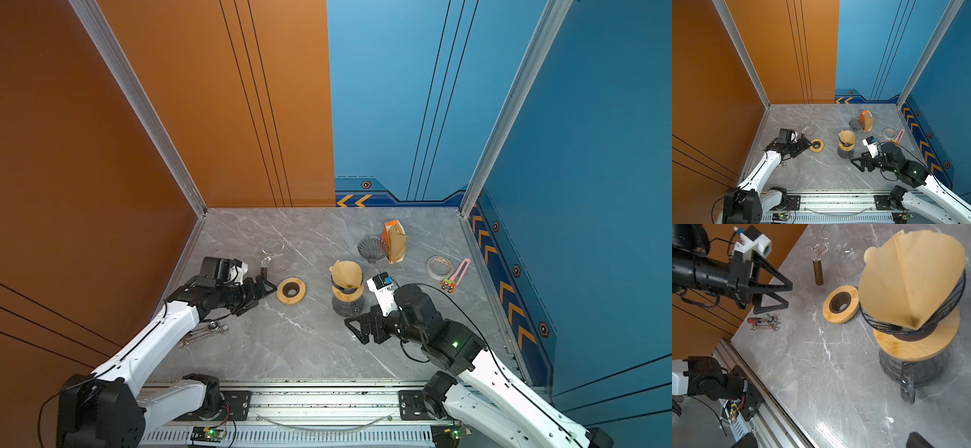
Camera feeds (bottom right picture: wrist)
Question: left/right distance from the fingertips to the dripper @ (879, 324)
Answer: 1.7 inches to the right

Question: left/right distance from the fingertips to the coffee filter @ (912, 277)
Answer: 3.5 inches to the right

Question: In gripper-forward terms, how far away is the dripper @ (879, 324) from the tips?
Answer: 3.1 inches

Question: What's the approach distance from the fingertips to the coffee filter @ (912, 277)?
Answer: 4.9 inches

